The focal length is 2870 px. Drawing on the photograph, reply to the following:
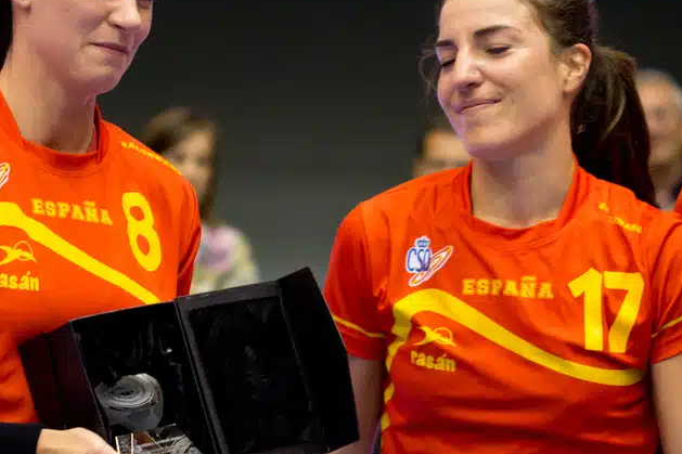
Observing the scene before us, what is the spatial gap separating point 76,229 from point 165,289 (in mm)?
238

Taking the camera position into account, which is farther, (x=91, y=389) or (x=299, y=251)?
(x=299, y=251)

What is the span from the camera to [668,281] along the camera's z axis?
427cm

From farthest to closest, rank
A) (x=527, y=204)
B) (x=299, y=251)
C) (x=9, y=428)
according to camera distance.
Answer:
1. (x=299, y=251)
2. (x=527, y=204)
3. (x=9, y=428)

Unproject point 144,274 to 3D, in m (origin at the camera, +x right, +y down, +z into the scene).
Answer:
(-0.29, 0.07, 4.20)

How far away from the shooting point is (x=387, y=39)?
40.6 feet

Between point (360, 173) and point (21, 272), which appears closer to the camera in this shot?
point (21, 272)

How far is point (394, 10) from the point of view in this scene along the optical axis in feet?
40.4

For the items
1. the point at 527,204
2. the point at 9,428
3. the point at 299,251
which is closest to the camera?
the point at 9,428

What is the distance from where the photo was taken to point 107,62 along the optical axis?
4.13m

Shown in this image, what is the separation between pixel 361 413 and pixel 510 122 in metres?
0.54

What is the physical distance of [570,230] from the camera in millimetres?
4372

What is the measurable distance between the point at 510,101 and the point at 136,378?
2.57 feet

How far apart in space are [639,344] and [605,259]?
145mm

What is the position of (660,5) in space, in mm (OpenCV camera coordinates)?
(1380, -954, 12345)

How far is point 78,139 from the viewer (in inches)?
167

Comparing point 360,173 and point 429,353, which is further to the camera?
point 360,173

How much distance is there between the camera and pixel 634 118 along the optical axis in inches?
198

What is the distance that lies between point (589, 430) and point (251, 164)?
8.18 metres

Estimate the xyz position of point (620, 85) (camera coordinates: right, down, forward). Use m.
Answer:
(0.49, -0.25, 4.99)

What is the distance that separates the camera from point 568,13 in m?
4.56

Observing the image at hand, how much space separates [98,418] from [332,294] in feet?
2.62

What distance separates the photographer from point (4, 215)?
3.94 m
